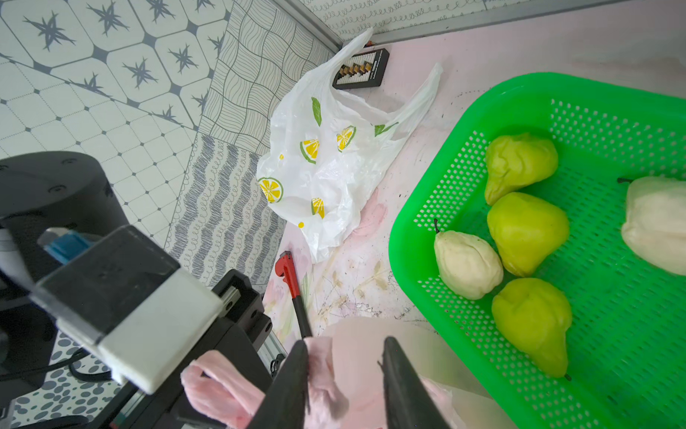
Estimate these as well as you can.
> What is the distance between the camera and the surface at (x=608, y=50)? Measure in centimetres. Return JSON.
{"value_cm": 28.9}
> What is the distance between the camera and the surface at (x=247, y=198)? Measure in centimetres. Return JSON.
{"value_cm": 66.3}
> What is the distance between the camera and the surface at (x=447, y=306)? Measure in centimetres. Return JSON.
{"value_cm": 30.2}
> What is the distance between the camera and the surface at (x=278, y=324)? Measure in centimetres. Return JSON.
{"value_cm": 64.9}
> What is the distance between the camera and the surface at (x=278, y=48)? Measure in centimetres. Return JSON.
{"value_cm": 60.2}
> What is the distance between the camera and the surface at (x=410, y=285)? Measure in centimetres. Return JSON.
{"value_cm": 31.7}
